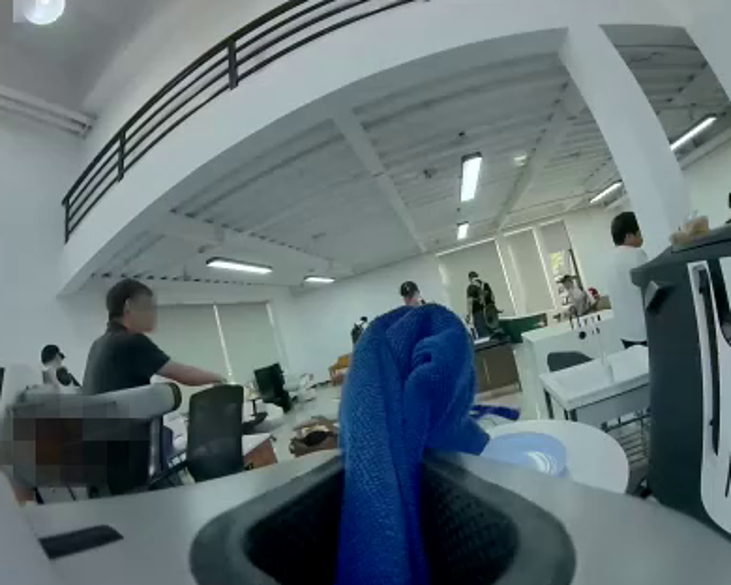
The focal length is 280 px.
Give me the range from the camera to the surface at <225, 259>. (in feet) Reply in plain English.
In this image, the depth of the surface at <225, 259> is roughly 11.2 feet.
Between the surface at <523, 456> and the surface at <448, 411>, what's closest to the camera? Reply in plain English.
Between the surface at <523, 456> and the surface at <448, 411>, the one closer to the camera is the surface at <448, 411>.
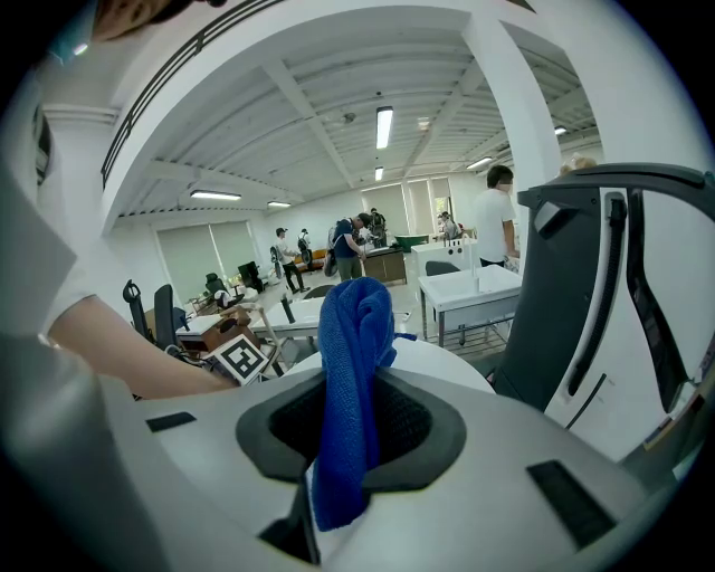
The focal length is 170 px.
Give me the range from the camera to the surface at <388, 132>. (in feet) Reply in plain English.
In this image, the depth of the surface at <388, 132> is roughly 6.3 feet.
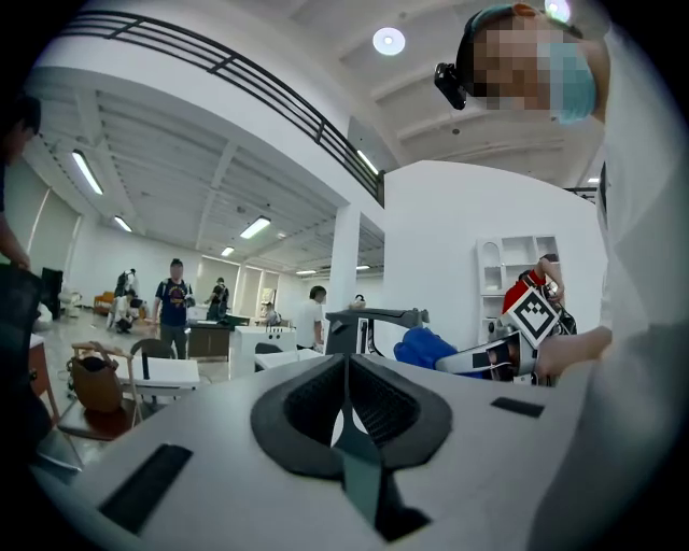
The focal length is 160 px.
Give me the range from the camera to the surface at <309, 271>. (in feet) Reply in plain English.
In this image, the depth of the surface at <309, 271> is roughly 18.7 feet.
